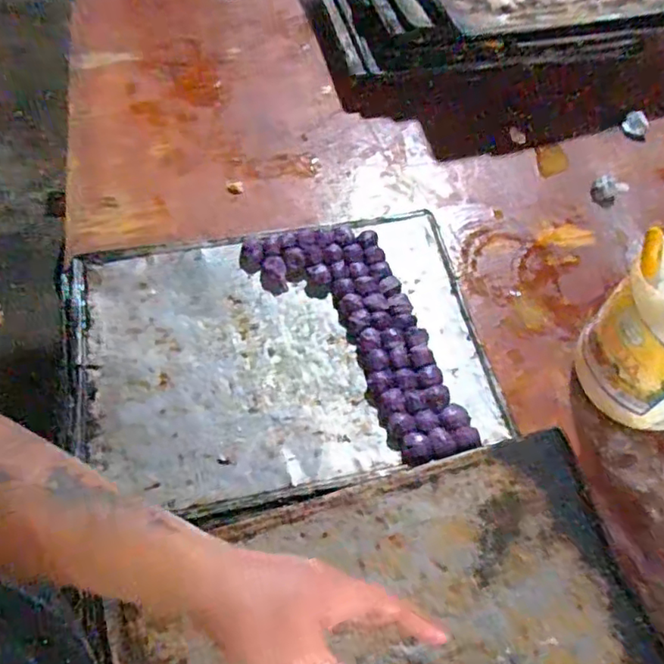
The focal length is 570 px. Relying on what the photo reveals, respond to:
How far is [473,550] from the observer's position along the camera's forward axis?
505 millimetres

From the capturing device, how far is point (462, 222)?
748 millimetres

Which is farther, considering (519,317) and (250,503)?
(519,317)

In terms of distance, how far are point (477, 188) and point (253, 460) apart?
470mm

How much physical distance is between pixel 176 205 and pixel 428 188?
1.108ft

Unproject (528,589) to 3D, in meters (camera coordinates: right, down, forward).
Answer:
(0.173, 0.226, 0.492)

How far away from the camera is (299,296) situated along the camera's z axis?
26.54 inches

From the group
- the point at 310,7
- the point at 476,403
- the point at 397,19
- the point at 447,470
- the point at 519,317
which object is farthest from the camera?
the point at 310,7

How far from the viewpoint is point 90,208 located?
70.9 cm

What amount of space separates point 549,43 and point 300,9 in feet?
1.34

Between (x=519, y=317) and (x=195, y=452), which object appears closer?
(x=195, y=452)

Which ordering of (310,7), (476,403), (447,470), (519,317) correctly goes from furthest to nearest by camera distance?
(310,7), (519,317), (476,403), (447,470)

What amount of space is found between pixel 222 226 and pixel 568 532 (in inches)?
20.95

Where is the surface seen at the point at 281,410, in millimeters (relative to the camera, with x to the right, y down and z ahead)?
(-53, 83, 601)

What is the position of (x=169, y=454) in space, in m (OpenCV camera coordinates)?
(-0.162, 0.122, 0.569)

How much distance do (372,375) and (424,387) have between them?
58mm

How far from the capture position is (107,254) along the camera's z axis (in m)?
0.68

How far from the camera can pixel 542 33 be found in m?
0.79

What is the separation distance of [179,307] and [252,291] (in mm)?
86

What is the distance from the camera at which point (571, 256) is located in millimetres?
723

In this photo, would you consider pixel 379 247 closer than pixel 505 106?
Yes

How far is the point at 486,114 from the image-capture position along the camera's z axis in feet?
2.73

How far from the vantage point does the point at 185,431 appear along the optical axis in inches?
22.97
